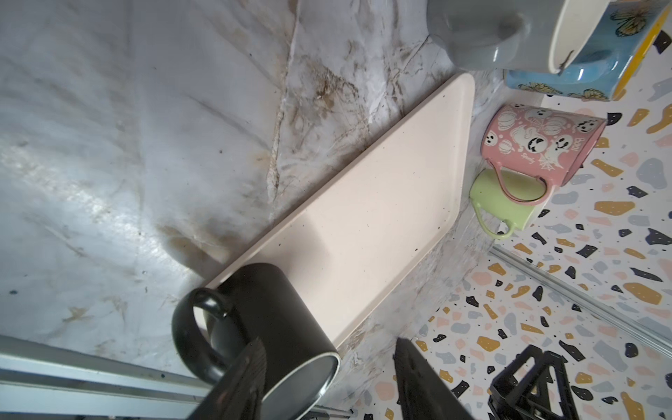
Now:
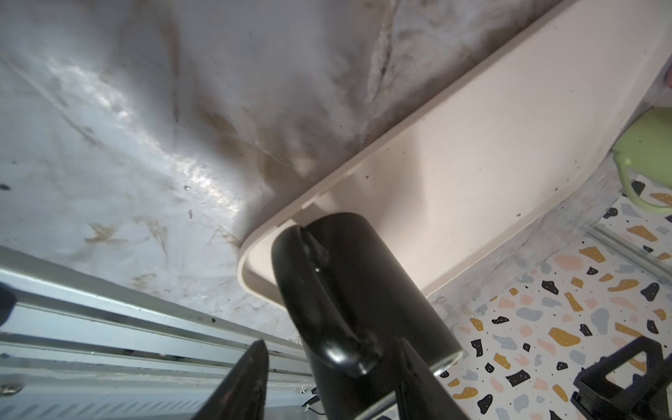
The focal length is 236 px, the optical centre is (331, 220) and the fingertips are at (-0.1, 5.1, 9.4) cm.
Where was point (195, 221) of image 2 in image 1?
[149, 294]
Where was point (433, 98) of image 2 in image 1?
[315, 193]
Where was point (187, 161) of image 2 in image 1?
[145, 256]
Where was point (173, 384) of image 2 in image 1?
out of view
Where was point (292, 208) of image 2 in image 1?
[226, 272]
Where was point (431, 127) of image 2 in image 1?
[319, 208]
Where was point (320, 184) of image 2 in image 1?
[246, 254]
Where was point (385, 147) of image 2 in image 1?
[289, 224]
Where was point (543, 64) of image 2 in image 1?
[385, 164]
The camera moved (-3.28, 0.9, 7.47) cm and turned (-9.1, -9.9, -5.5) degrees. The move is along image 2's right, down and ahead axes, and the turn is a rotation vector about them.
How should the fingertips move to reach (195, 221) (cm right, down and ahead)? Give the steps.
In image 1: (149, 294)
Lens distortion: small, but non-square pixels can throw off triangulation
Estimated depth ≈ 12.4 cm
Right of the camera = (x - centre x) * depth / focal length = (195 - 331) * 12.4 / 236 = -7.1 cm
Down from the camera = (y - centre y) * depth / focal length = (221 - 220) * 12.4 / 236 = 0.1 cm
Offset = (right, down, depth) - fingertips = (-7.1, 0.1, 12.4) - (-0.1, 5.1, 9.4) = (-7.0, -5.0, 3.0) cm
If I closed now, would that point be between the fingertips? no
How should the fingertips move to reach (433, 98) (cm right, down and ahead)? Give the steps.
In image 1: (315, 193)
Lens distortion: small
Without the rotation = (315, 193) rotated by (9.1, 9.9, 5.5) degrees = (361, 154)
Shift in x = 361 - 433 = -72 px
Pixels from centre = 361 - 331 = 30 px
Depth = (focal length * move right - pixels from centre * move ahead) / shift = (236 * (-3.28) - 30 * 7.47) / (-72) = (-774.08 - 224.1) / (-72) = -998.18 / (-72) = 13.9 cm
Right of the camera ≈ 6.0 cm
Down from the camera ≈ -6.7 cm
Offset = (right, down, depth) - fingertips = (6.0, -6.7, 13.9) - (-0.1, 5.1, 9.4) = (6.1, -11.8, 4.5) cm
If I closed now, would that point be between the fingertips? no
